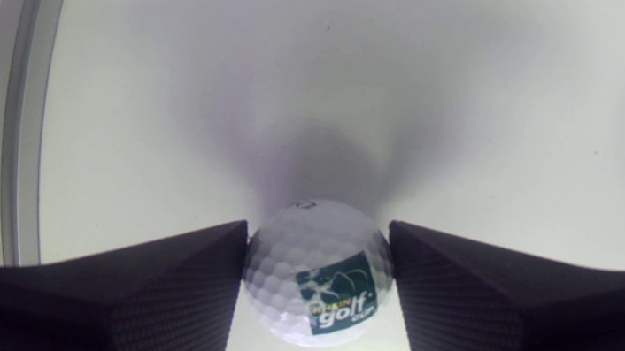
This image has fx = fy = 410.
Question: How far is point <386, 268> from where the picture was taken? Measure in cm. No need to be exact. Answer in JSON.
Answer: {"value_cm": 13}

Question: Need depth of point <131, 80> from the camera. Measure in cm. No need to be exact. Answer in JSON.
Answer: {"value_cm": 14}

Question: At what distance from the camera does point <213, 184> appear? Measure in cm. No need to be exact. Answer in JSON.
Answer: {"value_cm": 14}

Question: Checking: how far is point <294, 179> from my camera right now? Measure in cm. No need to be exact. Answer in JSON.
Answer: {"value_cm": 14}

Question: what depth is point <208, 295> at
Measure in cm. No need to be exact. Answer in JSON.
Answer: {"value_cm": 10}

